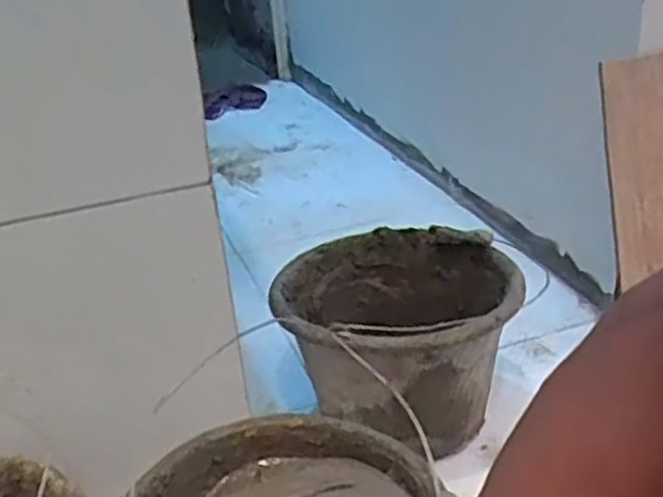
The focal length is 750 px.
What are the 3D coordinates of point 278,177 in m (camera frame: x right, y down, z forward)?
(-0.123, -0.165, 1.755)

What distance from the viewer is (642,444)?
0.259m

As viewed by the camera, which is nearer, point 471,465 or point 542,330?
point 471,465

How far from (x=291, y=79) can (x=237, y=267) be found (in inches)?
55.00

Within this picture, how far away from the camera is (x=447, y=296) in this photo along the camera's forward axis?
3.156 feet

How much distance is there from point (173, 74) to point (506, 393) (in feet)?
1.986

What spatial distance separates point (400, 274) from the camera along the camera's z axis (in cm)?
98.9

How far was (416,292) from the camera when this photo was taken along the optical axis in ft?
3.235

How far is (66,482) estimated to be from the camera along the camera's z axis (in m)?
0.603

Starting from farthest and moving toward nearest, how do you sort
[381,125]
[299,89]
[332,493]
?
[299,89] → [381,125] → [332,493]

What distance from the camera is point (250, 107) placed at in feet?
7.909

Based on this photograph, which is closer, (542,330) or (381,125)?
(542,330)

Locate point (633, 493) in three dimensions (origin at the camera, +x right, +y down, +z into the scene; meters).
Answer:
(0.105, 0.085, 0.262)

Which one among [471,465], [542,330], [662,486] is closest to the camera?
[662,486]

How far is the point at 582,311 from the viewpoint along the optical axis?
1126mm

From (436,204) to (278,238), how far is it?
14.10 inches

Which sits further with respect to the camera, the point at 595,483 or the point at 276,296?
the point at 276,296

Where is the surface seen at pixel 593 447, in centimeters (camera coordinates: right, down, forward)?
(9.2, 7.0, 26.3)

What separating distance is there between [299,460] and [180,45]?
367 millimetres

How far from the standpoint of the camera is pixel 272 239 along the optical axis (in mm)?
1441

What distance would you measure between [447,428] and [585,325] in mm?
375

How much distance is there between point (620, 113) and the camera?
36.57 inches

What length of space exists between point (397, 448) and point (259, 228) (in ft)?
2.982
